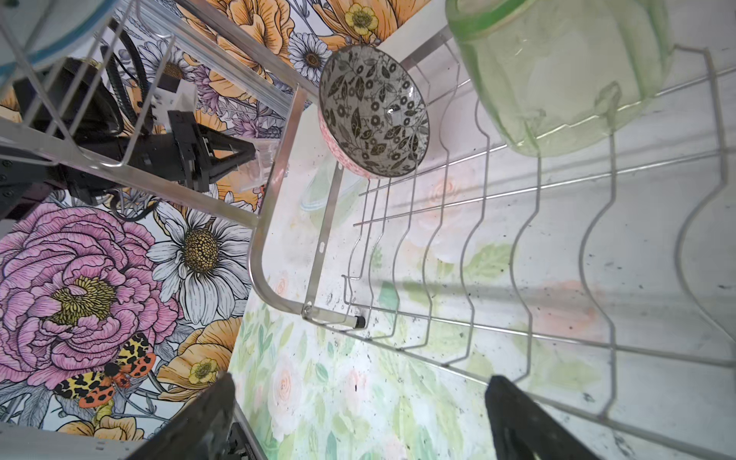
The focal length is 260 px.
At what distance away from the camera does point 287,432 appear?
37.8 cm

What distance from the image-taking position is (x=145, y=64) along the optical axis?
59.1cm

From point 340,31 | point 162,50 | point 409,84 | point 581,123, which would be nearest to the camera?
point 581,123

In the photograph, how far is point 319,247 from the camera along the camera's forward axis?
285mm

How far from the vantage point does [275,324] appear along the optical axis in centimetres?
50.4

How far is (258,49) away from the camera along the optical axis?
0.256 metres

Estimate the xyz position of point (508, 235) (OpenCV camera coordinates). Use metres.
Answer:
(0.125, -0.006, 0.217)

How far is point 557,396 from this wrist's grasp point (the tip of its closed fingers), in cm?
15.4

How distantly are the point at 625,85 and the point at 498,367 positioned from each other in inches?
6.91

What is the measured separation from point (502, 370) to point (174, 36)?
2.893 feet

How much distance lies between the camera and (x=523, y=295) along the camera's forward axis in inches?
7.76

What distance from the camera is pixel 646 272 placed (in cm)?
15.2

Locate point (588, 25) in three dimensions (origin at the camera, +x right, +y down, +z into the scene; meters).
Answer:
(0.090, -0.081, 0.103)

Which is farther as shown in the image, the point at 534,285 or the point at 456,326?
the point at 456,326

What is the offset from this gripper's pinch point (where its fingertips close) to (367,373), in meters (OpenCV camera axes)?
(0.009, 0.088, 0.199)

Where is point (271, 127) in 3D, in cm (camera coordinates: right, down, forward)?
(-26.8, -32.5, 77.0)

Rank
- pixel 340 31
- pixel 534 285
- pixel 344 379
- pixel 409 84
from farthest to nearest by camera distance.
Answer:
pixel 340 31 > pixel 344 379 > pixel 409 84 > pixel 534 285

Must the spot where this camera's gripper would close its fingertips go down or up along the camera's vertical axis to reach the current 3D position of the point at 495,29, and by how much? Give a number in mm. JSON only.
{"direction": "up", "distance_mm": 135}

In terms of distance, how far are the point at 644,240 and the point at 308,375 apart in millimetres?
380

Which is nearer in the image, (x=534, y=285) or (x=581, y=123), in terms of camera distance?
(x=581, y=123)

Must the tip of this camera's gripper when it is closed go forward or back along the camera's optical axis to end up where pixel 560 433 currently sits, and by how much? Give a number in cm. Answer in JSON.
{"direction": "back", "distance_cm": 3.0}

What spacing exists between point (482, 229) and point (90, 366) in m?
0.781

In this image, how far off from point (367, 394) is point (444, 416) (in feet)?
0.311

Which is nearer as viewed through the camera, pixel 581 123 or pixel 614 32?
pixel 614 32

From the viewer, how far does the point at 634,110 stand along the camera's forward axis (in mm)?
129

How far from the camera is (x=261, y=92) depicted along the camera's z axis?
732 mm

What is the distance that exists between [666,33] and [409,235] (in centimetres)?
21.8
